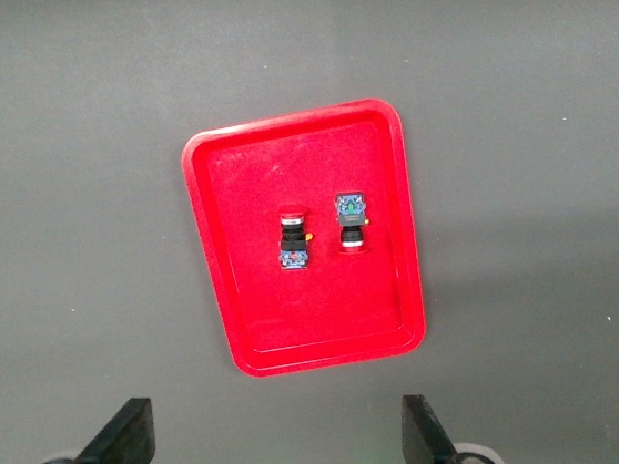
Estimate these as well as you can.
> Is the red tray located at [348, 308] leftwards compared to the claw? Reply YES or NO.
NO
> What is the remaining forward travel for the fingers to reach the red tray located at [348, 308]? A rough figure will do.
About 0.43 metres.
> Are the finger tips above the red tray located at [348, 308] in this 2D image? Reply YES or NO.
NO.
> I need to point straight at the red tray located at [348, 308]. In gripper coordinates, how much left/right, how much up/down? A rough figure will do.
0.07 metres right; 0.04 metres down.
